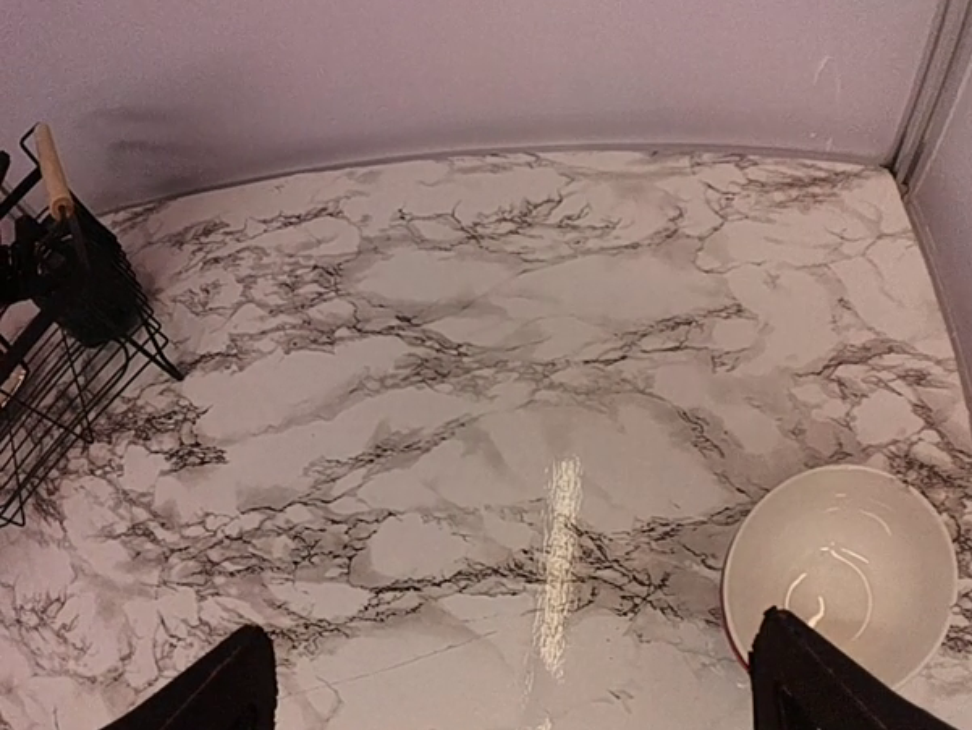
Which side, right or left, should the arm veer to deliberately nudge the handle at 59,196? left
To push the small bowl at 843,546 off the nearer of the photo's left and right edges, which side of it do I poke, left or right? left
